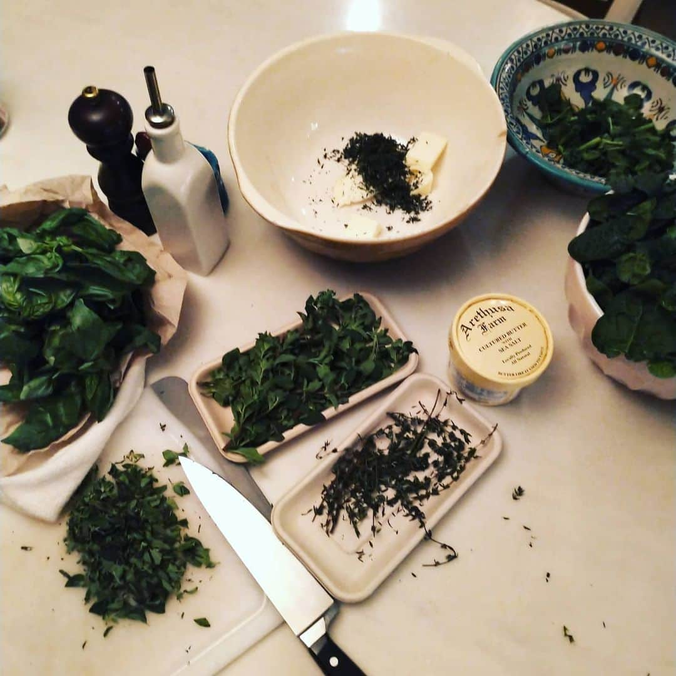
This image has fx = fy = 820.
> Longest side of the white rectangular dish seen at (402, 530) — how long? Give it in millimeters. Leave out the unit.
201
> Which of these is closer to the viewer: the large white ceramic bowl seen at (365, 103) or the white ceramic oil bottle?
white ceramic oil bottle
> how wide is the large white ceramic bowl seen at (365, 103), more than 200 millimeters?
Yes.
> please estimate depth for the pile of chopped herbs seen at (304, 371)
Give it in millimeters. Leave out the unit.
760
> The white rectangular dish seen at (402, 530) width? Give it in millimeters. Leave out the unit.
135
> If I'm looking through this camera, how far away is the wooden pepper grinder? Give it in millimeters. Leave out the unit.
776
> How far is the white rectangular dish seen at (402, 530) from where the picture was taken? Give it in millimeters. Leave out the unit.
719
